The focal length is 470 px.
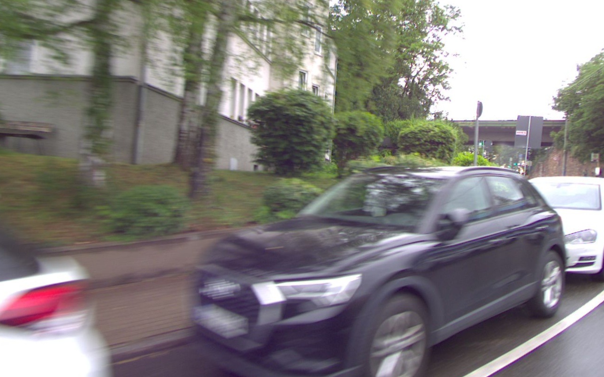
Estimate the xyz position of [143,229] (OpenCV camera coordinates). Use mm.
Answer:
(-1937, 472, 5810)

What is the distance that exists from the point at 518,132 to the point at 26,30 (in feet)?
75.0

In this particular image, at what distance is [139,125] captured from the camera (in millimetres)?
10503

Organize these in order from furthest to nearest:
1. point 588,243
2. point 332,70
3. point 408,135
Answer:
point 408,135 → point 332,70 → point 588,243

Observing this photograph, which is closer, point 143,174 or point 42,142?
point 143,174

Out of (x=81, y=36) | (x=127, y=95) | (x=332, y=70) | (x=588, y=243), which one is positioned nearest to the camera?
(x=81, y=36)

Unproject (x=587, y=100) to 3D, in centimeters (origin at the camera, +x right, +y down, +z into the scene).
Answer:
(2947, -873, 4662)

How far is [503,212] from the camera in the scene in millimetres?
4302

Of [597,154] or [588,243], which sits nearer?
[588,243]

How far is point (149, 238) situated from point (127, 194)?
24.5 inches

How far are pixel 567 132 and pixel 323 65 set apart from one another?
67962mm

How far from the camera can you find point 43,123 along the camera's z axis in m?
10.6

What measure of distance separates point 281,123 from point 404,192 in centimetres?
551

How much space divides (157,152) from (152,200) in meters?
5.95

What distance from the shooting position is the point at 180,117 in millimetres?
8888

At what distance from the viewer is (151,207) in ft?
19.4

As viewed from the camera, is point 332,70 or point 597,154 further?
point 597,154

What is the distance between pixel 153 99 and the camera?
1114cm

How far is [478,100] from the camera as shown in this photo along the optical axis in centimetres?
1172

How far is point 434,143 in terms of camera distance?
43.5 ft

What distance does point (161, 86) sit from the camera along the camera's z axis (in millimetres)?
11509

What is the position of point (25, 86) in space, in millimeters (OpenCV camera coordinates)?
(-6353, -2278, 10885)

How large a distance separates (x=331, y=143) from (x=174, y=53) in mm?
5368
